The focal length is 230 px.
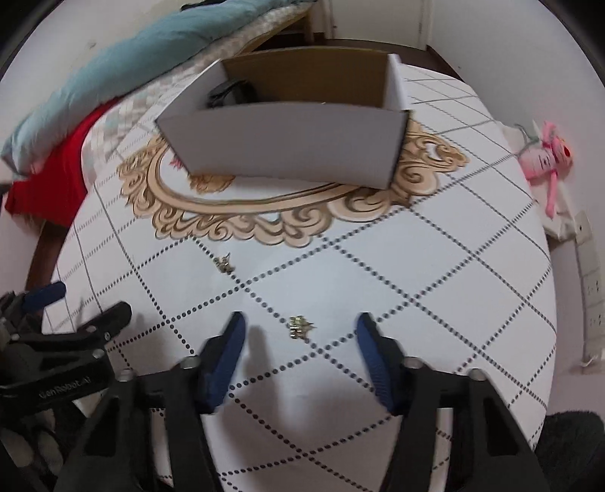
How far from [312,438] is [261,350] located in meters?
0.06

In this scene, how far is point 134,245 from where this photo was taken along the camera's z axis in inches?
6.76

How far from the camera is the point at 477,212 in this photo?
0.14m

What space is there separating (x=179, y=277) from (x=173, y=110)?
0.13 meters

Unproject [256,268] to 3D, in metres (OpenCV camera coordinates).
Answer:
(-0.029, 0.008, 0.149)

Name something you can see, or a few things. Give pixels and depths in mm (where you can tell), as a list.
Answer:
- wall socket (594, 299)
- white cardboard box (295, 148): 142 mm
- pink plush toy (548, 159)

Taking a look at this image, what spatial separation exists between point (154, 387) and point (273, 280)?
0.312ft

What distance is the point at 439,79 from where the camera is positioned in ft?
0.77

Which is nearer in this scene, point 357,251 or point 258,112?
point 258,112

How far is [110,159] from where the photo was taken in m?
0.25

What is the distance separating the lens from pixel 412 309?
0.13 metres

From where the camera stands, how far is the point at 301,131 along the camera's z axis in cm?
12.7

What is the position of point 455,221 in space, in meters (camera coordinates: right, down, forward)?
(0.115, -0.026, 0.145)

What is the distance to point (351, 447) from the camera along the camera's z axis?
0.10m

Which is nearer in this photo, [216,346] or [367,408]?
[216,346]

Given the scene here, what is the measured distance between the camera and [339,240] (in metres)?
0.15

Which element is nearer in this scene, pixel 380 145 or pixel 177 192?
pixel 380 145

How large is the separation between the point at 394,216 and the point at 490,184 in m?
0.12
